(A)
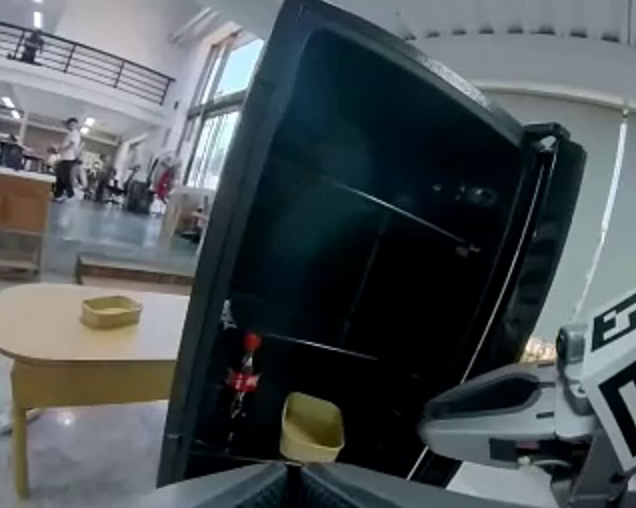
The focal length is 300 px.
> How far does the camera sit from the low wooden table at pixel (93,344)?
roughly 54.3 cm
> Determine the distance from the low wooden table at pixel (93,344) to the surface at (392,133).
roughly 69.7 cm
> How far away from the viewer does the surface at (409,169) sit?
roughly 40.7 cm
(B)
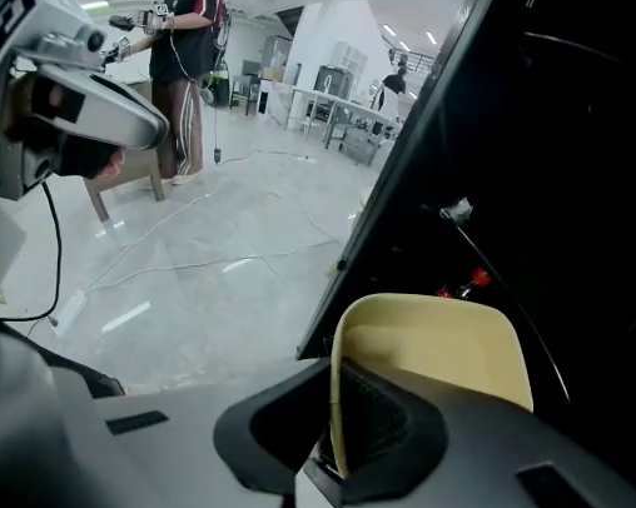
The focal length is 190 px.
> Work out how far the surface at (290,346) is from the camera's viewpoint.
roughly 67.6 cm
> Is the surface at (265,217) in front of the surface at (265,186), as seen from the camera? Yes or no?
yes
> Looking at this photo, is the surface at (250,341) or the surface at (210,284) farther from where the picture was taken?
the surface at (210,284)
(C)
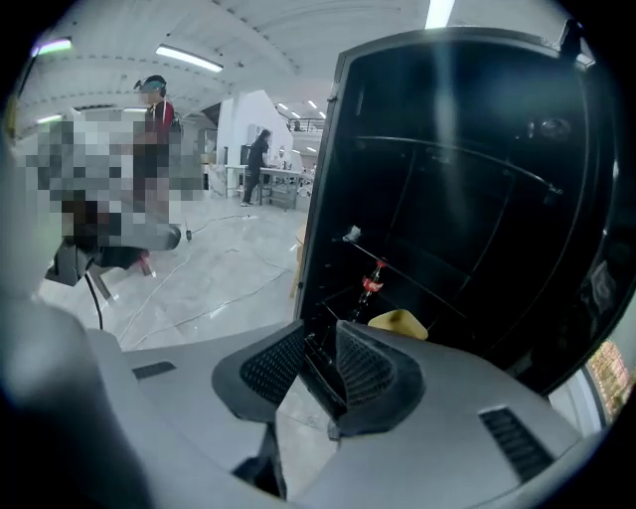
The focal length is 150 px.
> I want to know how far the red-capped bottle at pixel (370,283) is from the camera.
roughly 39.5 cm
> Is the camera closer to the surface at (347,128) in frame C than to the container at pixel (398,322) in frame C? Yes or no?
yes
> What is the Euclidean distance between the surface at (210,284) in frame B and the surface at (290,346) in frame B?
roughly 44.8 cm
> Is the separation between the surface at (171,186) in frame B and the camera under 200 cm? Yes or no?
yes
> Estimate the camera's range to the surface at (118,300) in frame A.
roughly 74.0 cm
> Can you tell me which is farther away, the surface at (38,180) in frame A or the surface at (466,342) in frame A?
the surface at (38,180) in frame A
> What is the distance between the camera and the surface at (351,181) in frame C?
roughly 26.3 cm
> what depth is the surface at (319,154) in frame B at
roughly 248.4 cm
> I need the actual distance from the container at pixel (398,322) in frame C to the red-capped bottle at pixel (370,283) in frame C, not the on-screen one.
roughly 14.2 cm
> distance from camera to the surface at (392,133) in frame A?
roughly 36.9 cm
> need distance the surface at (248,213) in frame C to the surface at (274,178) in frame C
roughly 127.5 cm
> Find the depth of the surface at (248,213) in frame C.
roughly 240.3 cm
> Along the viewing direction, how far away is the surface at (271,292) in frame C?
roughly 101.9 cm
